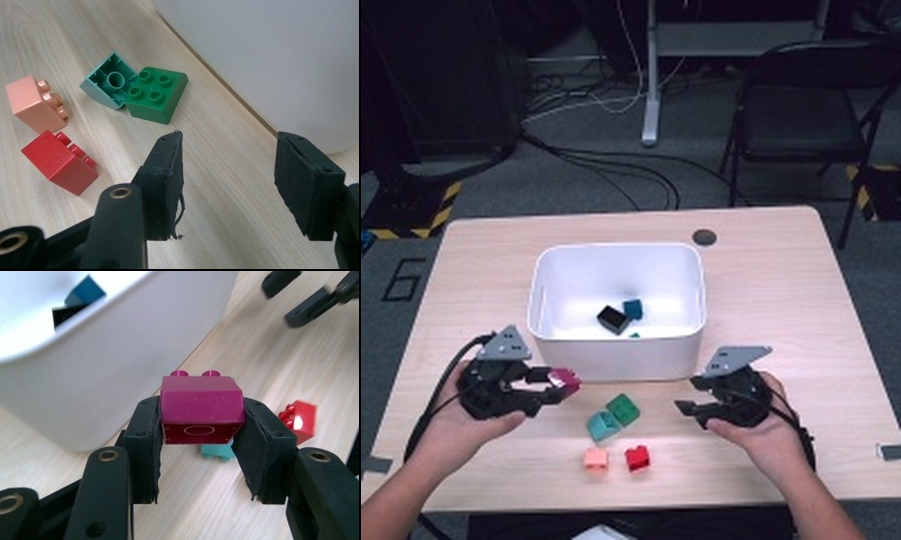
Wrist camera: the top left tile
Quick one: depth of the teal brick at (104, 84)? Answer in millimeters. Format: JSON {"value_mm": 189}
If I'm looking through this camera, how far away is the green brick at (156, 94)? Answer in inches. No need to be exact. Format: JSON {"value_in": 7}
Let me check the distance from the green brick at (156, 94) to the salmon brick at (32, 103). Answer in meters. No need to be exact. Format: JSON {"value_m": 0.08}
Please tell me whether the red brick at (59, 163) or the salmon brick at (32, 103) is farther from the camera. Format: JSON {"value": "salmon brick"}
